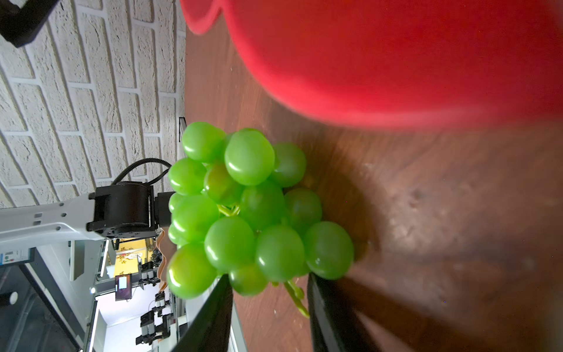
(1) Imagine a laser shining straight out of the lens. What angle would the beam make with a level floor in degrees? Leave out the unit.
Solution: 32
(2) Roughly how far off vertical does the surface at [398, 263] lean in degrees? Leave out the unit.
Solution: 90
